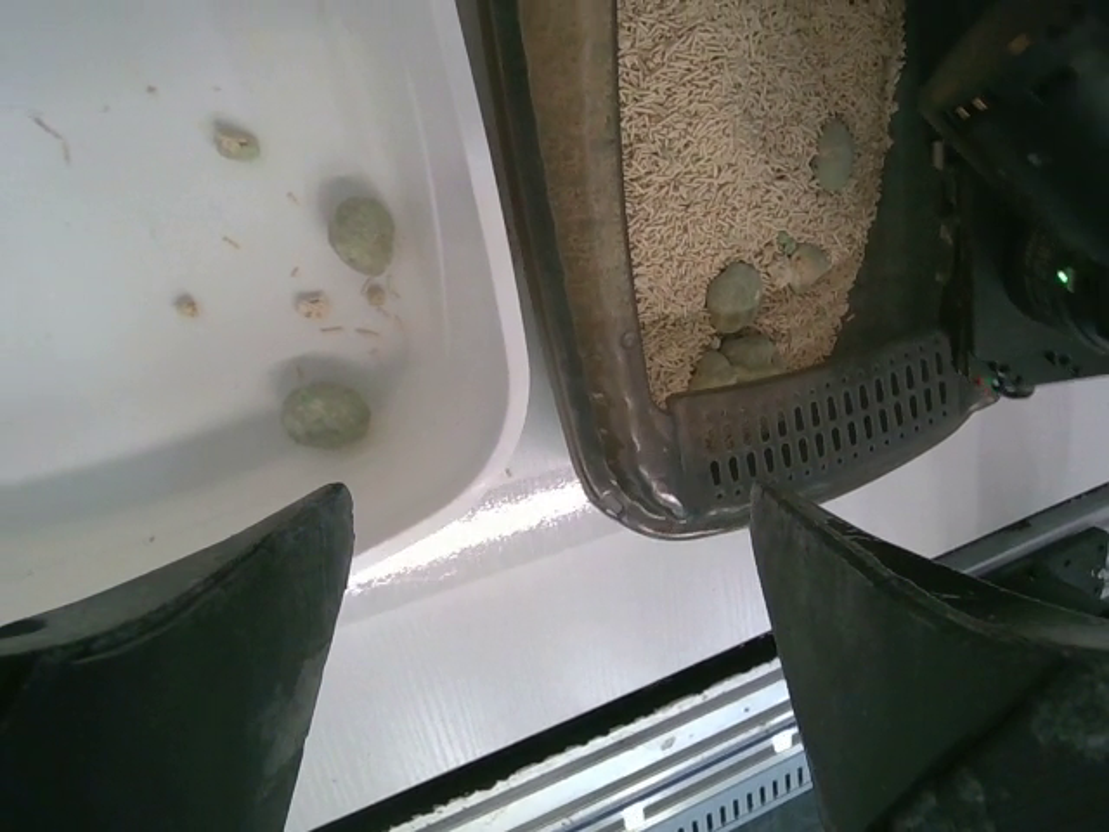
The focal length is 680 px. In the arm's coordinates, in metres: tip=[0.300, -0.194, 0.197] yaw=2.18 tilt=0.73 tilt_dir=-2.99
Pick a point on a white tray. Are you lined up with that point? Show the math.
White tray: at (148, 449)
Spot straight below the gripper: (414, 374)
Offset right in the picture ≈ -0.112 m
Offset up in the picture ≈ -0.024 m
Picture right, in the arm's axes = (cos(yaw), sin(yaw)) = (cos(2.18), sin(2.18)) = (-0.572, 0.820)
Picture up, in the arm's axes = (-sin(yaw), cos(yaw)) = (-0.820, -0.572)
Move = offset right * picture right + offset up * picture up = -0.112 * (-0.572, 0.820) + (-0.024) * (-0.820, -0.572) = (0.084, -0.078) m
Target = tip + move = (0.300, -0.194) + (0.084, -0.078) = (0.384, -0.272) m
Distance to move = sqrt(0.084^2 + (-0.078)^2) = 0.115 m
Lined up (within 0.02 m)? 0.115 >= 0.02, so no
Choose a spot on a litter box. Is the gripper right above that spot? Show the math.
Litter box: at (825, 429)
Spot straight below the gripper: (414, 374)
Offset right in the picture ≈ 0.185 m
Offset up in the picture ≈ -0.029 m
Picture right, in the arm's axes = (cos(yaw), sin(yaw)) = (cos(2.18), sin(2.18)) = (-0.572, 0.820)
Picture up, in the arm's axes = (-sin(yaw), cos(yaw)) = (-0.820, -0.572)
Move = offset right * picture right + offset up * picture up = 0.185 * (-0.572, 0.820) + (-0.029) * (-0.820, -0.572) = (-0.082, 0.168) m
Target = tip + move = (0.300, -0.194) + (-0.082, 0.168) = (0.218, -0.026) m
Distance to move = sqrt((-0.082)^2 + 0.168^2) = 0.187 m
Lined up (within 0.02 m)? 0.187 >= 0.02, so no
